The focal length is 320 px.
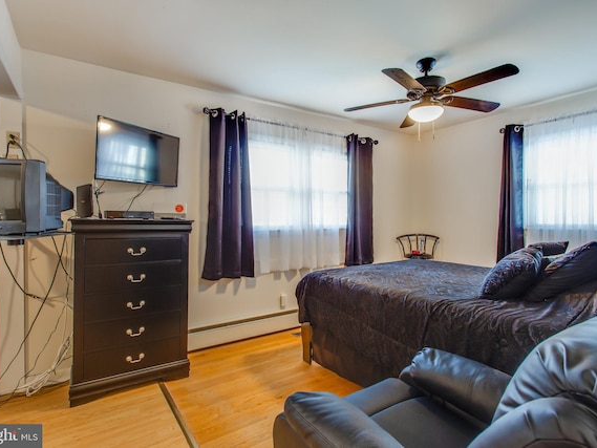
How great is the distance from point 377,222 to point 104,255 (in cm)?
322

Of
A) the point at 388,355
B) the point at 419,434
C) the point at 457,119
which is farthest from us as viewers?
the point at 457,119

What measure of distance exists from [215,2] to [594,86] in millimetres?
3431

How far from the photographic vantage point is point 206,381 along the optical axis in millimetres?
2449

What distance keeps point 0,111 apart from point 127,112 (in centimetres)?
81

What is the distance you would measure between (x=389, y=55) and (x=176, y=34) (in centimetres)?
155

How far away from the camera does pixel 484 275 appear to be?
2550 mm

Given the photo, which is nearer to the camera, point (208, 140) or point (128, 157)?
point (128, 157)

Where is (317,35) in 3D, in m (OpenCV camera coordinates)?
(0.13, -1.30, 2.22)

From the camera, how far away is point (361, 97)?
3321 millimetres

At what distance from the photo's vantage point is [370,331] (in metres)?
2.08

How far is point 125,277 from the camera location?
2.26m

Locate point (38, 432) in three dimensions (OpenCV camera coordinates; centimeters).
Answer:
(-146, 117, 185)

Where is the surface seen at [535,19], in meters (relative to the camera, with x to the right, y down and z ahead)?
(1.49, -1.28, 2.00)

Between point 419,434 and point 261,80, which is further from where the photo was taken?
point 261,80

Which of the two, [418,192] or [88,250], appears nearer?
[88,250]

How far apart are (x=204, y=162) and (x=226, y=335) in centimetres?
171

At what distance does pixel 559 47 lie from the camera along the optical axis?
2.31 meters

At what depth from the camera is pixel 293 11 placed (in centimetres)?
197

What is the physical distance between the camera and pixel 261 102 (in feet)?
11.3

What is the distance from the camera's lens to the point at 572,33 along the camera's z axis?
2129 mm

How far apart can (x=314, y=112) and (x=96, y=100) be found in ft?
7.11

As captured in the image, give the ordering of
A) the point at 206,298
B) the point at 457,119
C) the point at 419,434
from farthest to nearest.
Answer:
the point at 457,119 → the point at 206,298 → the point at 419,434
